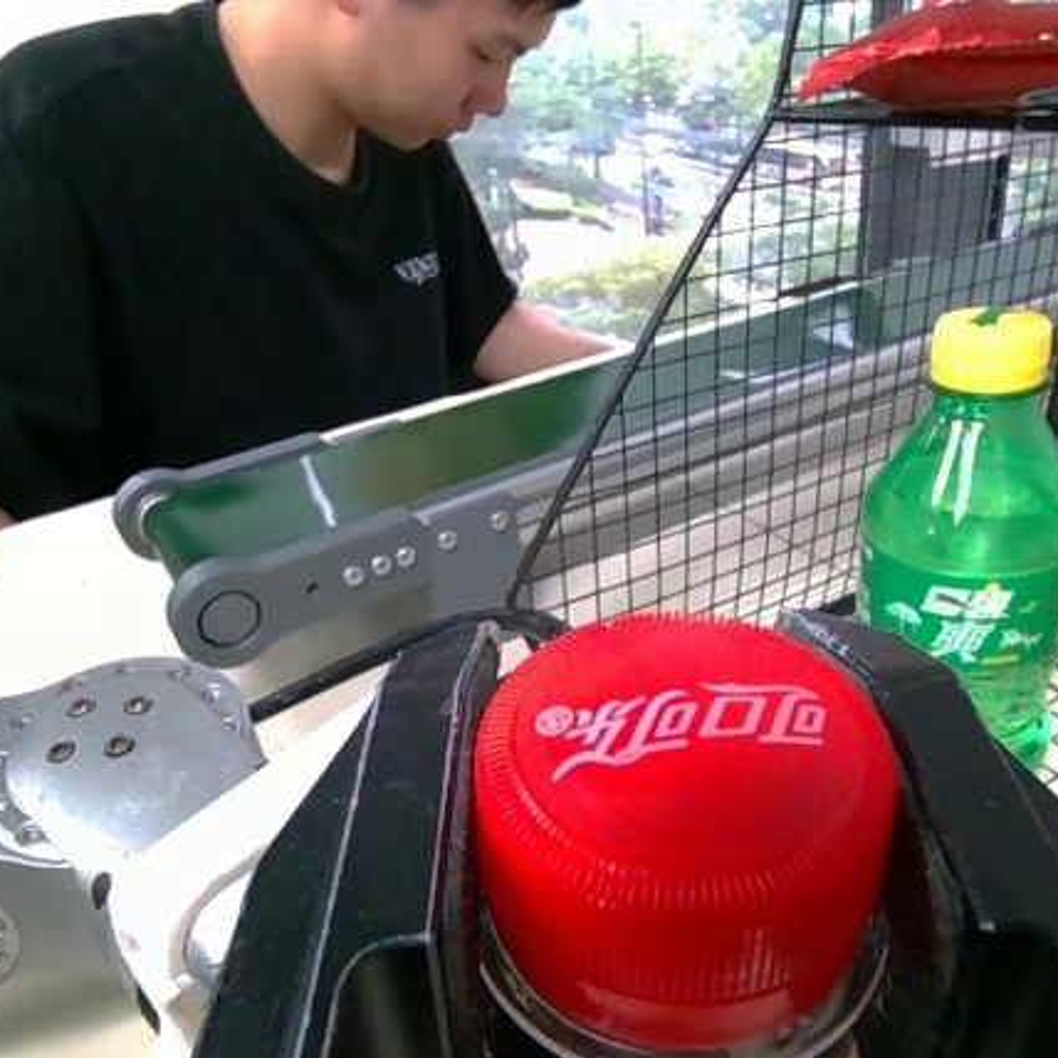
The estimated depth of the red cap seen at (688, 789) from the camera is 0.06 m.
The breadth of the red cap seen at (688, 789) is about 0.03 m.
